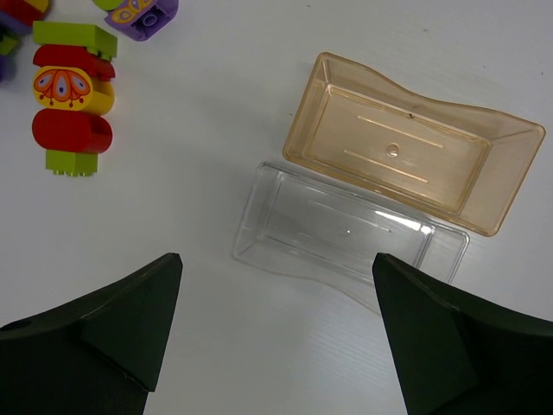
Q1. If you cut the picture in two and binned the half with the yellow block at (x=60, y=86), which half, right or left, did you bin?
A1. left

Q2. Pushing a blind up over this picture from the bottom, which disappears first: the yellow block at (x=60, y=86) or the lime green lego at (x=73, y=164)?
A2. the lime green lego

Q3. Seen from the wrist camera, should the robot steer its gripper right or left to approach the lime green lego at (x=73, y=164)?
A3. left

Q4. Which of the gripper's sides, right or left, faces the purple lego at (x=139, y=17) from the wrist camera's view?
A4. left

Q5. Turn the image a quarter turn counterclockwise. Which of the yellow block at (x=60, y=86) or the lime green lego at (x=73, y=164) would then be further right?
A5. the lime green lego

